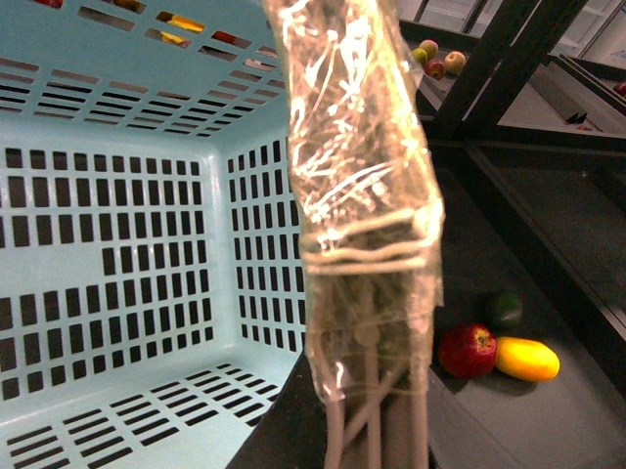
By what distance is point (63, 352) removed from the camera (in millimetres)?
287

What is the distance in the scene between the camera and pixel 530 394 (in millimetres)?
613

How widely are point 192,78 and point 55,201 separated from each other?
0.141 meters

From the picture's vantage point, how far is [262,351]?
341 mm

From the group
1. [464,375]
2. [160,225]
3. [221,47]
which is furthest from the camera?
[464,375]

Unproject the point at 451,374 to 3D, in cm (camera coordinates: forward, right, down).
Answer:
(58.9, 21.1, 20.4)

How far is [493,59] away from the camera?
82.3 centimetres

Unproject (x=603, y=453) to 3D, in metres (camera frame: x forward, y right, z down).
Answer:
(0.579, 0.433, 0.319)

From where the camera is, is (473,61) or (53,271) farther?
(473,61)

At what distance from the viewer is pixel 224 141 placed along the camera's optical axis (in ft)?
1.121

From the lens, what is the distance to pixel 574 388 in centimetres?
65.1

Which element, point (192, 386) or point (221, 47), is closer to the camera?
point (221, 47)

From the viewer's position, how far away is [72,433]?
0.859ft

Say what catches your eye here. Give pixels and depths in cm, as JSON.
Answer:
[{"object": "green fruit", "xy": [506, 309], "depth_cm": 66.3}, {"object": "mango", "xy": [527, 359], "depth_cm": 59.6}]

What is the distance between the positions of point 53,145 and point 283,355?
9.30 inches

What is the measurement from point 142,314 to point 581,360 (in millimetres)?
753

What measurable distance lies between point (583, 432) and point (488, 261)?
0.343m

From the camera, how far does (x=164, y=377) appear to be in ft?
1.066
